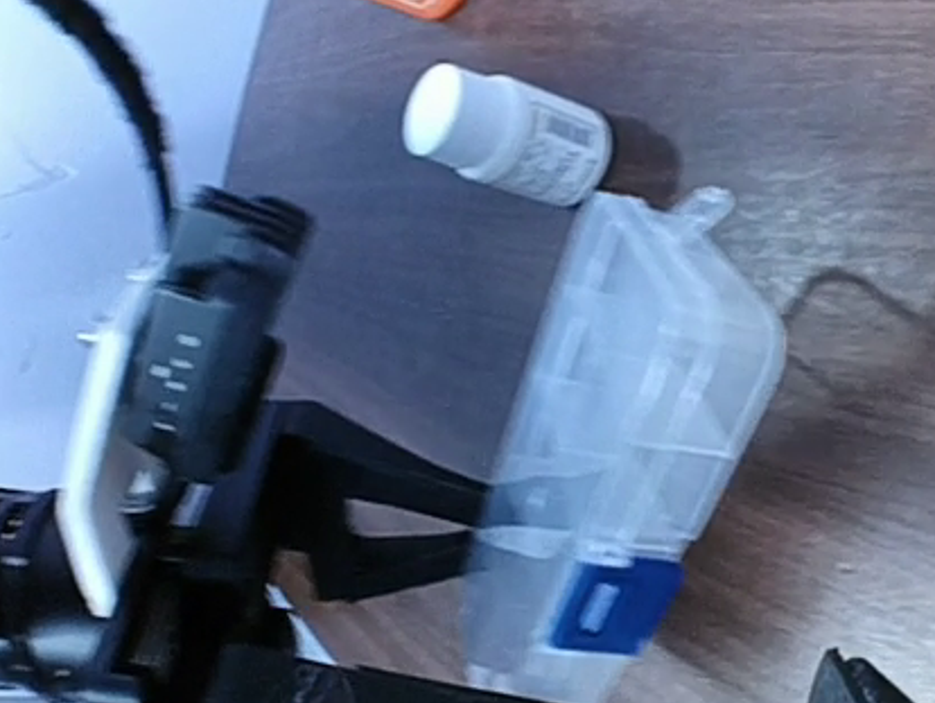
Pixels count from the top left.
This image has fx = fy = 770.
width across the small white bottle at pixel (509, 134): 31 millimeters
viewer distance to the small white bottle at pixel (509, 134): 219 millimeters
